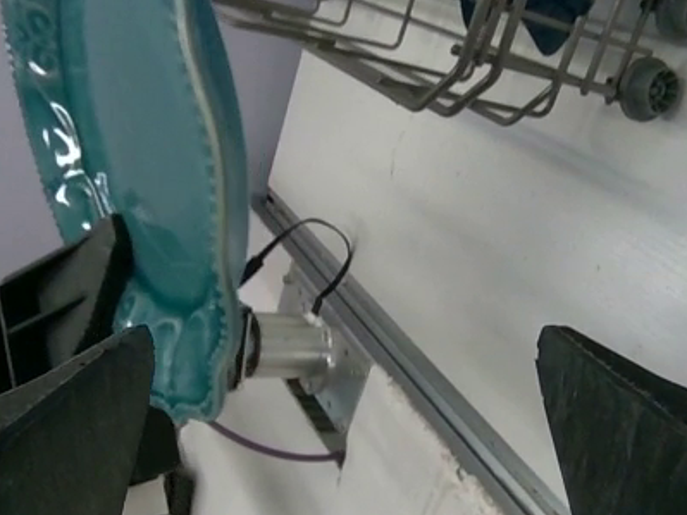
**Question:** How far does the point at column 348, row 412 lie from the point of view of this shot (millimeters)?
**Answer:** Around 651 mm

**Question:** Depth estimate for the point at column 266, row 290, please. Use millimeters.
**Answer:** Around 831 mm

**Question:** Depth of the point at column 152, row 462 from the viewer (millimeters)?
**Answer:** Around 301 mm

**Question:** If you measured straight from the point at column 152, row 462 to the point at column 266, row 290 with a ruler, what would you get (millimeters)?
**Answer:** Around 533 mm

